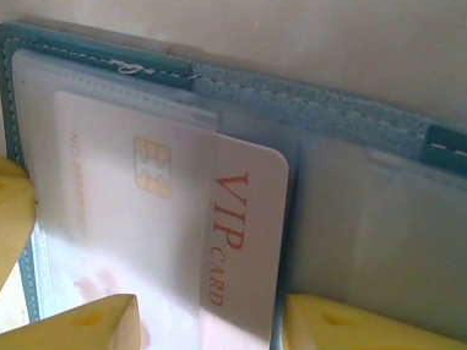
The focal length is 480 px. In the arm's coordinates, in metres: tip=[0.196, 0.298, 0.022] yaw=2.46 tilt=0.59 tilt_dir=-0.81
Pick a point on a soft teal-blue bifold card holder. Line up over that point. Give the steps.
Soft teal-blue bifold card holder: at (334, 108)
Going straight down, the gripper lands at: (224, 305)
Offset right in the image ≈ 0.016 m
Offset up in the image ≈ 0.042 m
Image right, in the arm's axes = (cos(yaw), sin(yaw)) = (cos(2.46), sin(2.46)) = (-0.777, 0.630)
Image up, in the arm's axes = (-sin(yaw), cos(yaw)) = (-0.630, -0.777)
Move = offset right × image right + offset up × image up = 0.016 × (-0.777, 0.630) + 0.042 × (-0.630, -0.777) = (-0.039, -0.023) m
New position = tip + move = (0.196, 0.298) + (-0.039, -0.023) = (0.157, 0.275) m
Length of the move = √((-0.039)² + (-0.023)²) = 0.045 m
Lined up before the move (within 0.02 m)? 0.045 ≥ 0.02, so no
